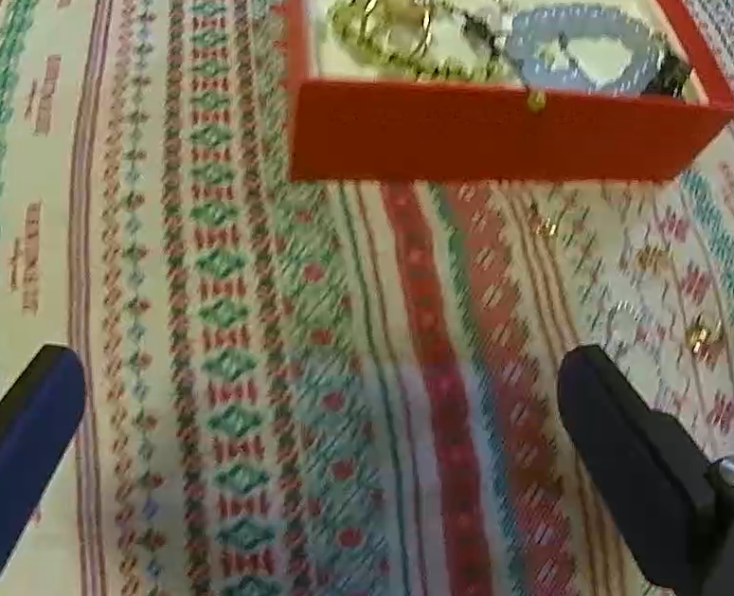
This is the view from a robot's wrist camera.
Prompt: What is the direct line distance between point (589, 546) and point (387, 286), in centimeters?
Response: 11.8 centimetres

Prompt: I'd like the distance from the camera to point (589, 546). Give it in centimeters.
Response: 18.1 centimetres

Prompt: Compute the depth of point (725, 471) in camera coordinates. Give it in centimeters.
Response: 7.3 centimetres

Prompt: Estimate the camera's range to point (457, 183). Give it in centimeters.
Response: 22.0 centimetres

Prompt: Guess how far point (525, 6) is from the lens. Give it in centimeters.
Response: 21.7 centimetres

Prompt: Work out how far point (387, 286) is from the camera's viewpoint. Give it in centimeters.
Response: 20.0 centimetres

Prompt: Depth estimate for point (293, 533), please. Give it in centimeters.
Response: 16.7 centimetres

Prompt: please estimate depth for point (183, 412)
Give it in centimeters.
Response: 17.4 centimetres

